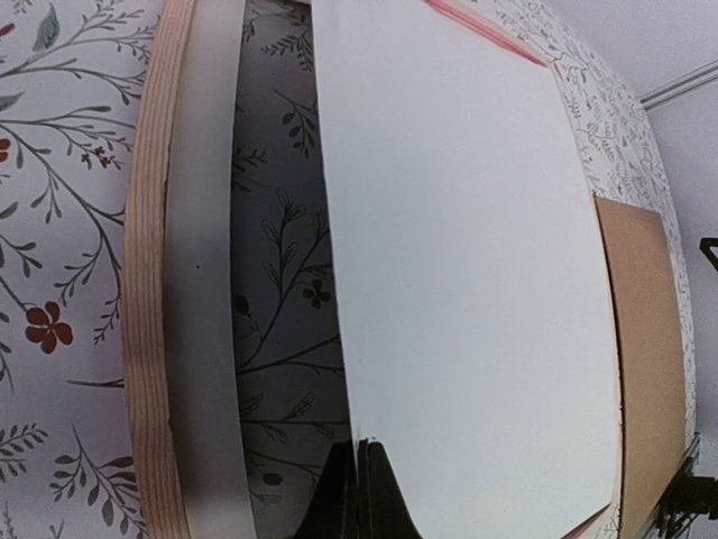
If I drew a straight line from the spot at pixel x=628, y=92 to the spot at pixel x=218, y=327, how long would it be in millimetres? 819 mm.
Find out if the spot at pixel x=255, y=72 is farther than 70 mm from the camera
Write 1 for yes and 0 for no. 1
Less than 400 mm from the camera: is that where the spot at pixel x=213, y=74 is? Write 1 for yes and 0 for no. 1
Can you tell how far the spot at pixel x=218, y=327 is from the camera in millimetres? 133 mm.
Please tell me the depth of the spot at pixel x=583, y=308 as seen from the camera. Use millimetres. 263 mm.
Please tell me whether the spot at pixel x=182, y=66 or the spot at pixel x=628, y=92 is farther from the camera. The spot at pixel x=628, y=92.
